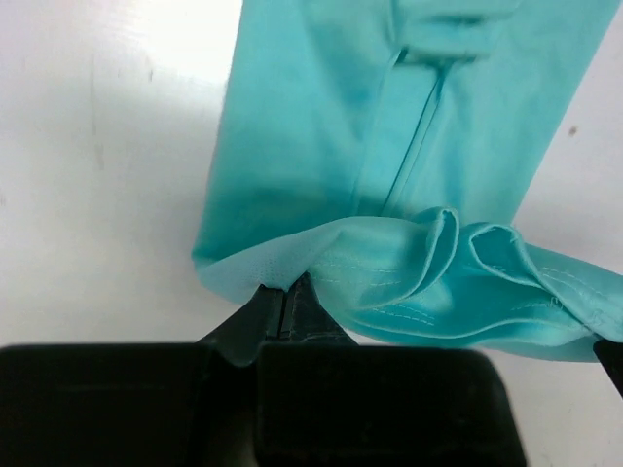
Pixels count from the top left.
| the surface at 373,19 depth (from camera) | 24cm. |
| the surface at 314,154 range from camera | 26cm. |
| depth of the surface at 573,127 | 30cm. |
| the surface at 421,328 depth value | 16cm. |
| viewer distance to the surface at 288,195 | 27cm. |
| the surface at 320,59 z distance from camera | 24cm. |
| the surface at 348,128 distance from viewpoint | 26cm. |
